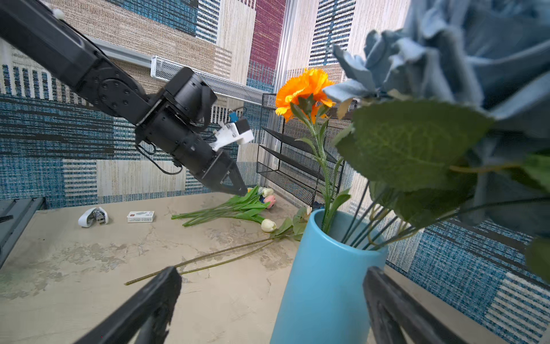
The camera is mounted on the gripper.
In the image, the sideways direction away from the blue vase for the gripper is left.
Compared with the marigold, the jaws are further to the left in the image.
Toward the marigold, the blue vase must move in the image in this vertical direction: up.
